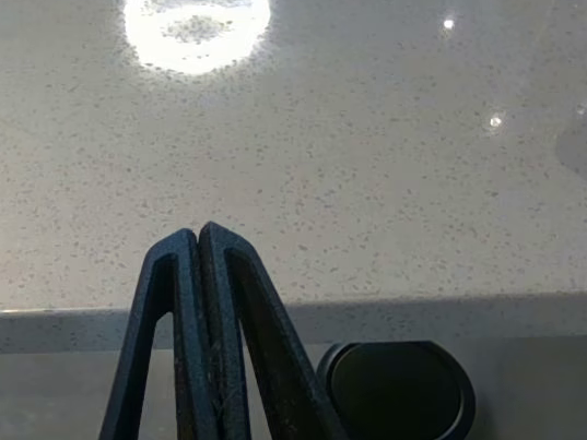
depth of the point at (20, 6)
a: 123 centimeters
b: 57 centimeters
Answer: b
Estimate the distance that separates the point at (461, 420) and the point at (4, 189).
a: 31 centimeters
b: 69 centimeters
Answer: b
How far from the camera would you say the point at (87, 326) is?
a: 17 centimeters
b: 36 centimeters
Answer: b
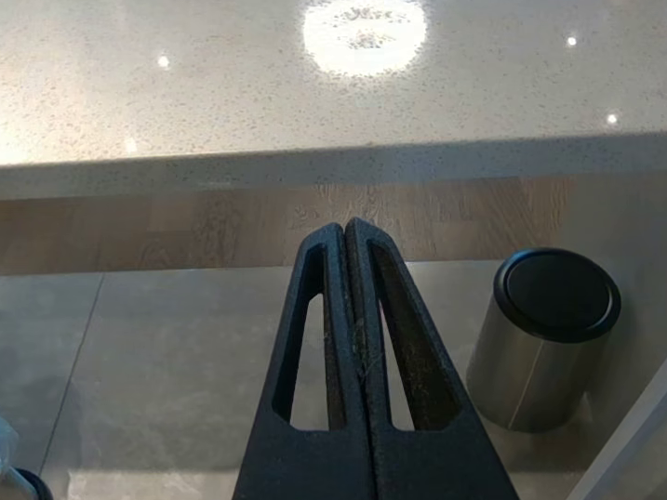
depth of the point at (562, 234)
a: 67 centimeters
b: 258 centimeters
c: 131 centimeters
Answer: c
Estimate the distance that separates the point at (106, 449) and the point at (601, 333).
a: 160 centimeters
b: 93 centimeters
Answer: b
How far from the camera would you say the point at (1, 337) is?
a: 133 centimeters
b: 193 centimeters
Answer: a
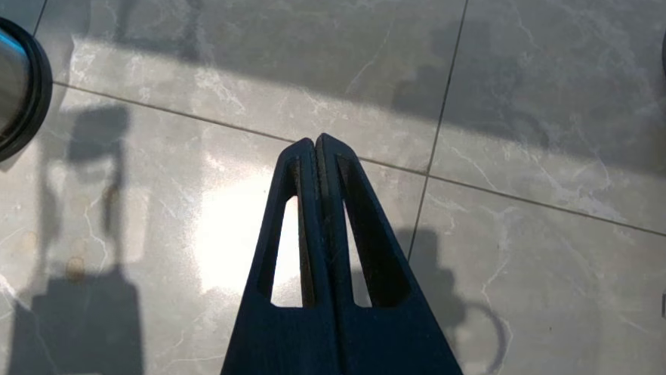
depth of the point at (612, 23)
a: 141 centimeters
b: 68 centimeters
Answer: b
Estimate the distance that separates the point at (510, 337) and the point at (612, 23).
a: 89 centimeters
b: 44 centimeters
c: 181 centimeters
d: 22 centimeters
Answer: b
How far from the camera would you say the point at (373, 73) is?
a: 475 centimeters
b: 128 centimeters
c: 247 centimeters
d: 66 centimeters
Answer: d
